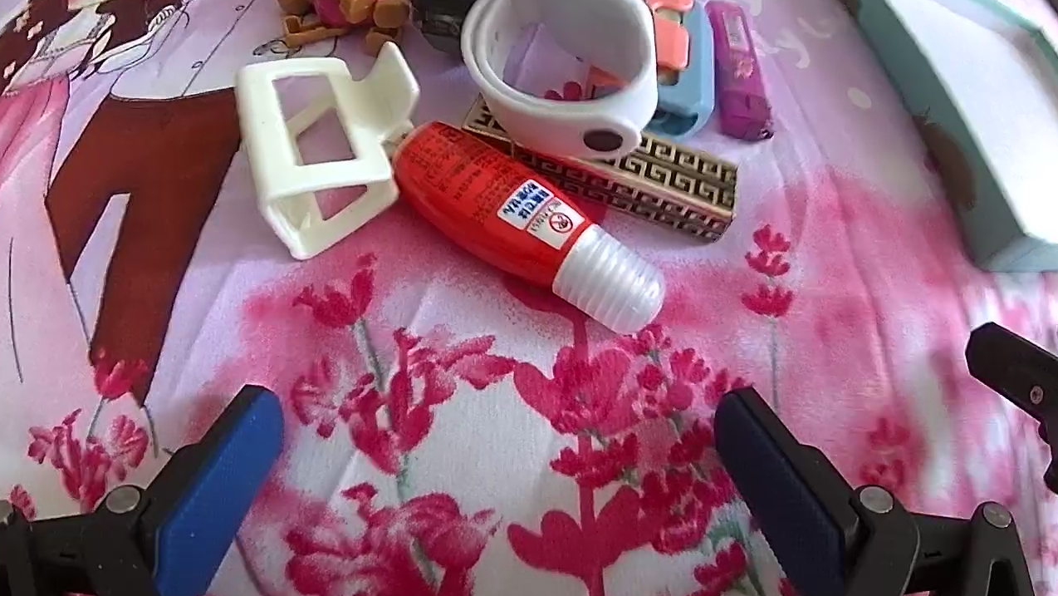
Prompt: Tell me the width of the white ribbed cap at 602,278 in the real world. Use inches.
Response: 0.7 in

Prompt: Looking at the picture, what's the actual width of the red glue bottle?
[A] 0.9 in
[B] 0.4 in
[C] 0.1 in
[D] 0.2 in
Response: [A] 0.9 in

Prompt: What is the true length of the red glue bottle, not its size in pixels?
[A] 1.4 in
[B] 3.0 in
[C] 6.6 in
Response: [B] 3.0 in

